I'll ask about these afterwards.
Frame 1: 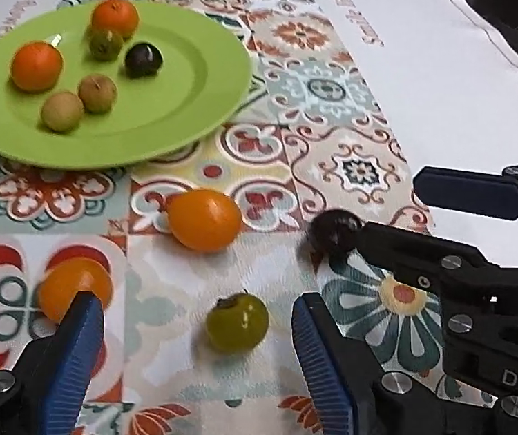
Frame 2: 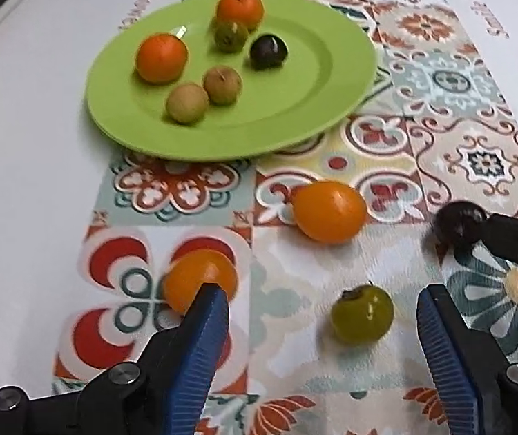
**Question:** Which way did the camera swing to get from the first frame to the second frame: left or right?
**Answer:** left

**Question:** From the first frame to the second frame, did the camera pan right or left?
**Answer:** left

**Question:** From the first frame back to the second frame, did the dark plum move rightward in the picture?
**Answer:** yes

